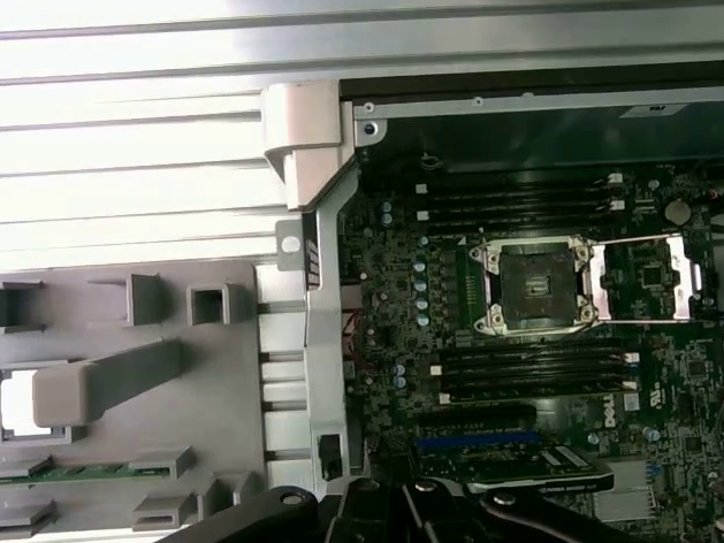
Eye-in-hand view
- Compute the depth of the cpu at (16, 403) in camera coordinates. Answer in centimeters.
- approx. 34.4 cm
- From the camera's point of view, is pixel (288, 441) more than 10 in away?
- yes
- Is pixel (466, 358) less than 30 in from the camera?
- yes
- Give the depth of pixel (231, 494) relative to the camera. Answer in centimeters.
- approx. 35.0 cm
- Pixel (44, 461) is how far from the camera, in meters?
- approx. 0.351 m
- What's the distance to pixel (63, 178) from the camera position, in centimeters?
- approx. 37.3 cm
